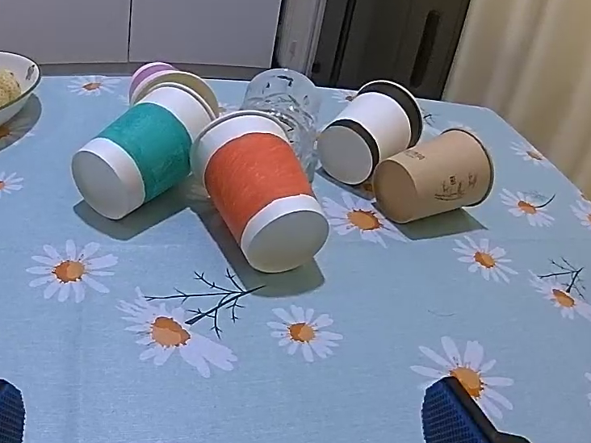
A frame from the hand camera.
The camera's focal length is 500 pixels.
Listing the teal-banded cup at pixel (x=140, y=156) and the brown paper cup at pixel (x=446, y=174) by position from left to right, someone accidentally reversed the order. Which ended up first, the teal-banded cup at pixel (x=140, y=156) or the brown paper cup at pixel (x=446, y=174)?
The brown paper cup

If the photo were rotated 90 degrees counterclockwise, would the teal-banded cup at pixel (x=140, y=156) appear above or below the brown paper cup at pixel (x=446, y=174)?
Below

